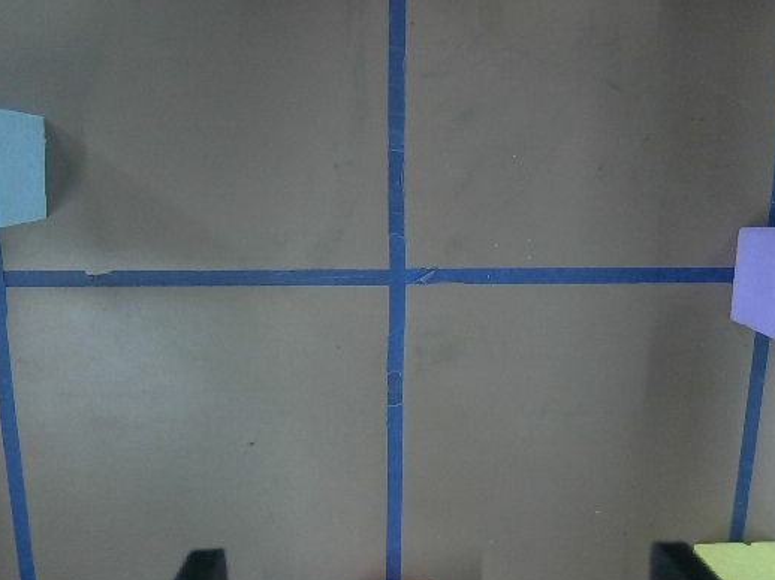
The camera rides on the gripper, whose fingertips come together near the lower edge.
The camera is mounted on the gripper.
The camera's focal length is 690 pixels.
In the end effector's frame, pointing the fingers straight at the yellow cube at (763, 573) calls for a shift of 0.229m to the right and 0.134m down.
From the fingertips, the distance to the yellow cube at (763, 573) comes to 0.377m.
